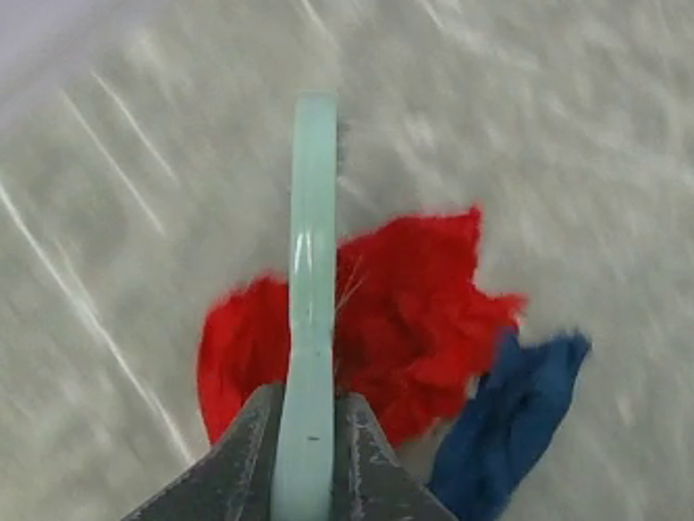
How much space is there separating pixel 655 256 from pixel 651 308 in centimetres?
2.3

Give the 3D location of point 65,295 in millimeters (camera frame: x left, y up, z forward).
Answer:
(108, -14, 311)

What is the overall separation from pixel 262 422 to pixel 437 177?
0.751 ft

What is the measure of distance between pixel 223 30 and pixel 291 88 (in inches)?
1.92

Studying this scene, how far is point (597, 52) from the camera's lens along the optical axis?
1.206 ft

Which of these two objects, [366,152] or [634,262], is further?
[366,152]

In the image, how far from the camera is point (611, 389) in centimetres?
28.6

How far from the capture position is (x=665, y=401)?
28.3 centimetres

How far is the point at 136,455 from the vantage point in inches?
10.95

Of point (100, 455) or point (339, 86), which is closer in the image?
point (100, 455)

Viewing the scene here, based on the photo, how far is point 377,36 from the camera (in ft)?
1.233

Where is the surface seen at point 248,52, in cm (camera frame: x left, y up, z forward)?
(4.4, 9.3, 37.3)

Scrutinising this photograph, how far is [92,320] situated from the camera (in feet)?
1.003

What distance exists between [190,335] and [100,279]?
1.74 inches

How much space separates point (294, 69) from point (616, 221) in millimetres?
154

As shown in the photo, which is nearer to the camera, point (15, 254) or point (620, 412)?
point (620, 412)

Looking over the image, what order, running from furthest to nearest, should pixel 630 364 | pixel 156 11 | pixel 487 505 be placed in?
pixel 156 11 → pixel 630 364 → pixel 487 505

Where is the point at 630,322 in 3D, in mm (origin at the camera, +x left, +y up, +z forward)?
(-105, -23, 299)

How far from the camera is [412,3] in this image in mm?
386

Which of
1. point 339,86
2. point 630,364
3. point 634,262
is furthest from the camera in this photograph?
point 339,86

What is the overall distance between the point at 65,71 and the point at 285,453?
311 mm

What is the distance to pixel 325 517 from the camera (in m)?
0.087

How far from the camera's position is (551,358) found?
28.5 cm
